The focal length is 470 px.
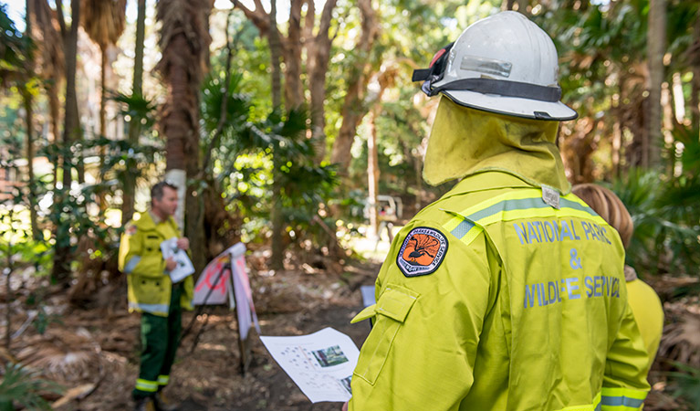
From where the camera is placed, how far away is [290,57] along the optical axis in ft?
32.7

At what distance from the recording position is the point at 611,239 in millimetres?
1360

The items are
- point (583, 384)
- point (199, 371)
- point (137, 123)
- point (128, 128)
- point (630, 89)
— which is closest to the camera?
point (583, 384)

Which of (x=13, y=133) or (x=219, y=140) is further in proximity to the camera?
(x=219, y=140)

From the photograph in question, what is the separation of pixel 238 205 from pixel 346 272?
11.4ft

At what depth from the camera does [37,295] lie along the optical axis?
16.6 feet

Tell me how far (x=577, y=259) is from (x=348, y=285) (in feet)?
24.6

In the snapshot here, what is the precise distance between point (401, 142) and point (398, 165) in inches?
108

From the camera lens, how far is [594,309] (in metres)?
1.23

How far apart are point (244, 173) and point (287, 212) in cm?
333

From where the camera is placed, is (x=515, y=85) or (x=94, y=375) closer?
(x=515, y=85)

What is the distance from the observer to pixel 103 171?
499 centimetres

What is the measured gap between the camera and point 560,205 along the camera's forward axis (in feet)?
4.17

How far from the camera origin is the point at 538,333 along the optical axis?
42.6 inches

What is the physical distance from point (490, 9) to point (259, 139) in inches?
696

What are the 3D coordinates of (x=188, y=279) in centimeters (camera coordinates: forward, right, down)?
(430, -149, 68)

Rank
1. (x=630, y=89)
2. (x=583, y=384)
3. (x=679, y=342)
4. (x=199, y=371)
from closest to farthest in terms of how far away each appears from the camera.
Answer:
(x=583, y=384) < (x=679, y=342) < (x=199, y=371) < (x=630, y=89)

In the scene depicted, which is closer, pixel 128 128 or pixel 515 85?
pixel 515 85

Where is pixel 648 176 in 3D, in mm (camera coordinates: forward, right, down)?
(4516, 2886, -278)

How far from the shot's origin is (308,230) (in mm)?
9031

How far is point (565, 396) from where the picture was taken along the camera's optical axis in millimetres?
1143

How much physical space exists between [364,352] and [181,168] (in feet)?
15.7

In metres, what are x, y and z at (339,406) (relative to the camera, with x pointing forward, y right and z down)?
(4.22, -0.10, 1.82)
